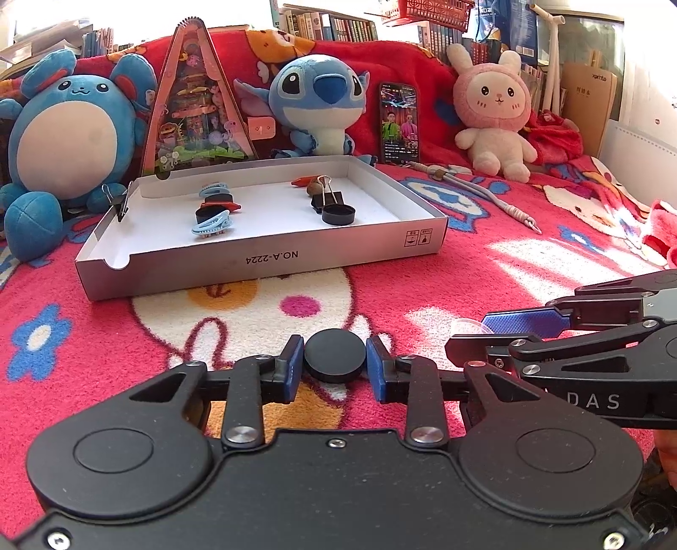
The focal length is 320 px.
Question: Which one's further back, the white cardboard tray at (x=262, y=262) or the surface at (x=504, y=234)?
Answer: surface at (x=504, y=234)

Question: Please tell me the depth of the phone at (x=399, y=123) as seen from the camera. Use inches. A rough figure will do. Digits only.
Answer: 21

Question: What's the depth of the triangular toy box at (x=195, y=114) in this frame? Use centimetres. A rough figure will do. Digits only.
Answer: 36

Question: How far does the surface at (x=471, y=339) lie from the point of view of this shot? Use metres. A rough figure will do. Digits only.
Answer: 0.15

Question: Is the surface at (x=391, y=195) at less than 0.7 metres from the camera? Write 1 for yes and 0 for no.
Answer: 1

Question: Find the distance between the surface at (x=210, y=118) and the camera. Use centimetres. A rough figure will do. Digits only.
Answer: 37

